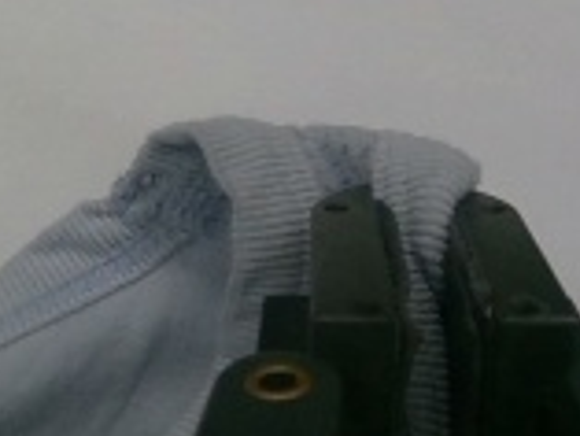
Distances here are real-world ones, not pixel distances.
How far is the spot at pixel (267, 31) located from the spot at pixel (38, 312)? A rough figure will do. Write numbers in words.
Eighty-nine millimetres
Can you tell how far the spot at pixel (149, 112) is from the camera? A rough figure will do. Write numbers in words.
One hundred sixty-one millimetres
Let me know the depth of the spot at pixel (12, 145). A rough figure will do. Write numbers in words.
One hundred fifty-four millimetres
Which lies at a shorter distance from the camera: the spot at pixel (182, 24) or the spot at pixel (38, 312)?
The spot at pixel (38, 312)
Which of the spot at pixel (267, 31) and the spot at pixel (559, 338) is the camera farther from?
The spot at pixel (267, 31)
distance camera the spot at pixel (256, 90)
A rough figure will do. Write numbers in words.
One hundred sixty-seven millimetres
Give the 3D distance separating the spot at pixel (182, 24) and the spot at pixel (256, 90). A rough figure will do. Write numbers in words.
Twenty-three millimetres
